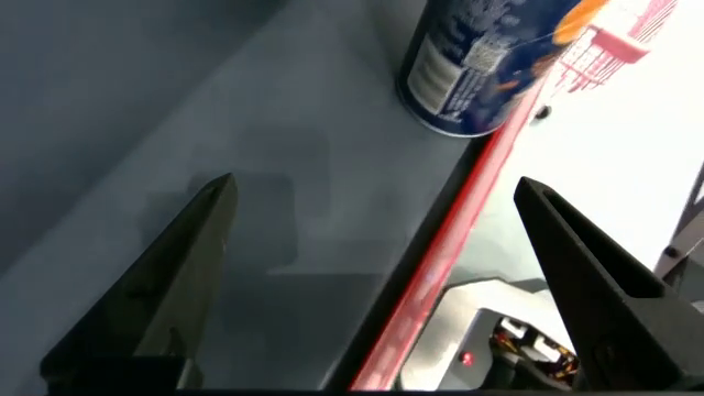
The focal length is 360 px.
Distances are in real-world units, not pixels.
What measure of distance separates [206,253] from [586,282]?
0.329 ft

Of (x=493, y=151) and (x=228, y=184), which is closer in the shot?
(x=228, y=184)

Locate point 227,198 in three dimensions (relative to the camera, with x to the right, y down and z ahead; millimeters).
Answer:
(-39, -2, 117)

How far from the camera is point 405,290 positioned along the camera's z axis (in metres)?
0.163

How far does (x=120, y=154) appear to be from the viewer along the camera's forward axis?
0.561 feet

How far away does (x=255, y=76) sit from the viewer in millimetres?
192

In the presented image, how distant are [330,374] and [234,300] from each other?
5.0 centimetres

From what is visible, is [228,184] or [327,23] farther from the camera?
[327,23]

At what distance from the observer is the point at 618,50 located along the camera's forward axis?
1.785 ft

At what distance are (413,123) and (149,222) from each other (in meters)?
0.136

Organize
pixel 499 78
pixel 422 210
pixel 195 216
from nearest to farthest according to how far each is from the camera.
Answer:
1. pixel 195 216
2. pixel 499 78
3. pixel 422 210

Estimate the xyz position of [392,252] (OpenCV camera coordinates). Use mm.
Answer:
(20, 22, 165)

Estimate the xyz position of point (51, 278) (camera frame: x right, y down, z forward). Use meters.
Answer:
(-0.125, 0.031, 0.150)

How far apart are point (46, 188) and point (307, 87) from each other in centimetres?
13.1

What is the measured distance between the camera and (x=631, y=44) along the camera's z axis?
53.1 centimetres

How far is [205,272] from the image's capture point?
9.9 cm

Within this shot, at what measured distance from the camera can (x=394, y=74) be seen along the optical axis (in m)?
0.200

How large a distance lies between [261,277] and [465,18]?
13.3 cm

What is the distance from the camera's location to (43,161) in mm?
167

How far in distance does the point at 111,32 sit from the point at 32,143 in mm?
72

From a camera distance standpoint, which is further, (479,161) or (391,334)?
(479,161)

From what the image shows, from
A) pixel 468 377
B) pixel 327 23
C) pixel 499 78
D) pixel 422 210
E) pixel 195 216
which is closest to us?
pixel 195 216

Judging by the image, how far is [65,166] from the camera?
0.548ft
